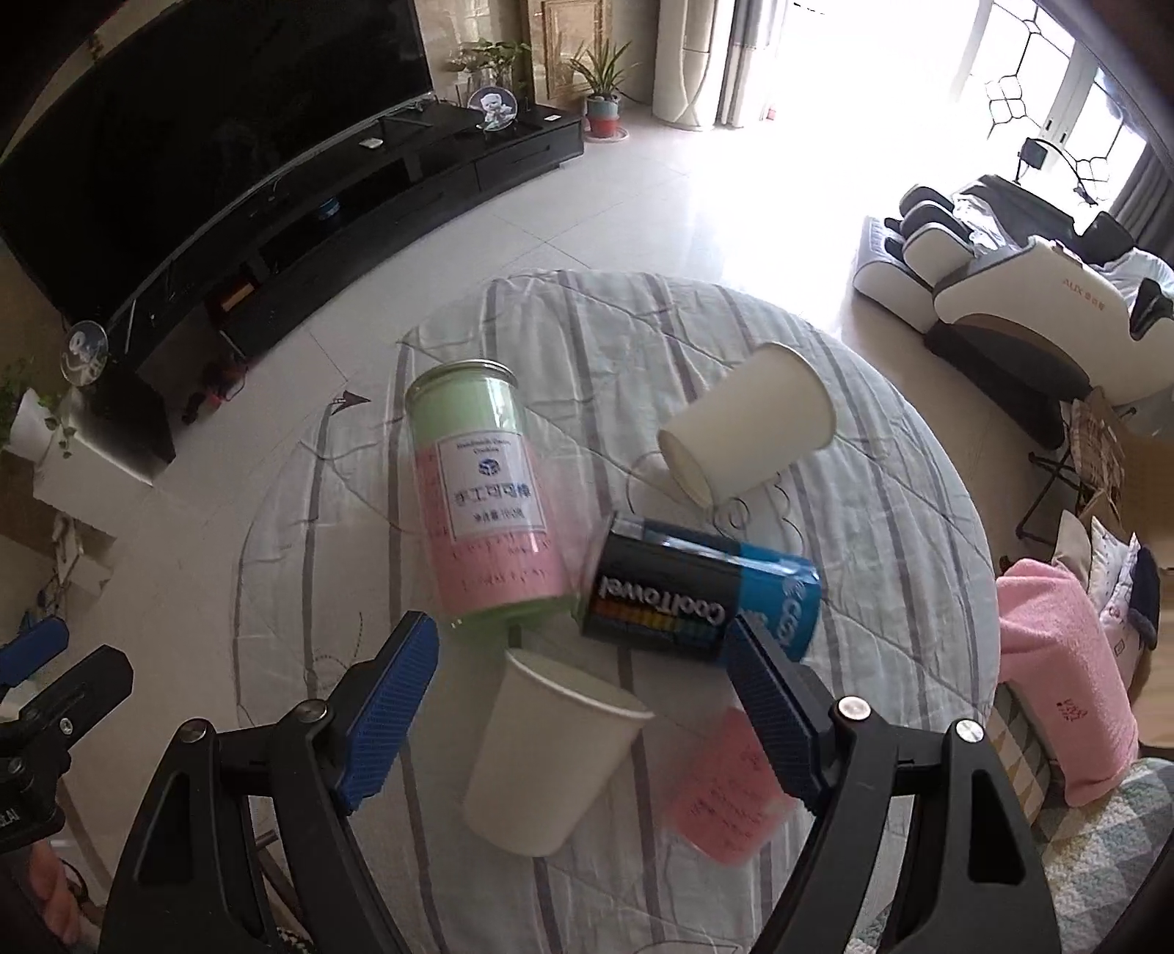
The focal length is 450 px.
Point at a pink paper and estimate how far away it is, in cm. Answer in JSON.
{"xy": [723, 797], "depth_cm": 16.2}
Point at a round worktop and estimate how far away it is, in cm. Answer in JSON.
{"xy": [918, 470], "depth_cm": 26.5}
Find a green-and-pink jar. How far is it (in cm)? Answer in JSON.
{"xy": [481, 500], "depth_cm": 19.8}
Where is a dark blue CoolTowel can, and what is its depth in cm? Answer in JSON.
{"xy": [698, 595], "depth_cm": 18.7}
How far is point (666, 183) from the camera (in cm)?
147.7
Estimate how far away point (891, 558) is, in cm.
24.6
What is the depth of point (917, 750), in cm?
5.8
